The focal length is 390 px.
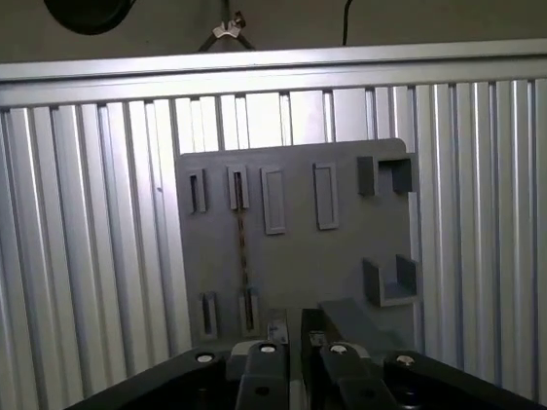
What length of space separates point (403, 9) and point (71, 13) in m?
0.96

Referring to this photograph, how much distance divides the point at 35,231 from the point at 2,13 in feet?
3.43

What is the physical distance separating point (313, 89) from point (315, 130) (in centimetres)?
3.7

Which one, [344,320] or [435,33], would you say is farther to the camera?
[435,33]

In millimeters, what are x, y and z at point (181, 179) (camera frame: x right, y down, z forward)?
(-78, -22, 325)

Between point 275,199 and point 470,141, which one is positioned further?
point 470,141

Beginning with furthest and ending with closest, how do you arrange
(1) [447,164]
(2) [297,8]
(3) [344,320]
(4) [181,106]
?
(2) [297,8] > (1) [447,164] > (4) [181,106] > (3) [344,320]

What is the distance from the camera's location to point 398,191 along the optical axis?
34.4 centimetres

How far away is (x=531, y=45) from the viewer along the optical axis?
363mm

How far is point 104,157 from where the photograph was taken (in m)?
0.33

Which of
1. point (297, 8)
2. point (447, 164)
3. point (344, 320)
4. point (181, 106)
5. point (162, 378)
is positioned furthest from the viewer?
point (297, 8)

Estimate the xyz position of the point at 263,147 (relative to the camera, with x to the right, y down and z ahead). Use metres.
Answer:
(-0.009, -0.050, 0.335)

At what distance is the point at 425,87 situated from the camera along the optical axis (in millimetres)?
357

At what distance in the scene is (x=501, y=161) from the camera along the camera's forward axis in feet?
1.22

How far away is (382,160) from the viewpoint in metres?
0.31

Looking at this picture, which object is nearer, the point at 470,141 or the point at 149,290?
the point at 149,290

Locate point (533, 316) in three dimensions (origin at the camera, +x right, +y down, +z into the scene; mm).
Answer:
(260, 111, 389)

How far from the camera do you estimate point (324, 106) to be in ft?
1.14

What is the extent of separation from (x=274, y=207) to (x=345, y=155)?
3.09 inches

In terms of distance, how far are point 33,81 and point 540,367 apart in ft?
1.80

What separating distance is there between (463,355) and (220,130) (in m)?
0.32

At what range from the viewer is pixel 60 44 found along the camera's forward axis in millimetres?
1047

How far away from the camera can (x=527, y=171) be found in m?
0.38
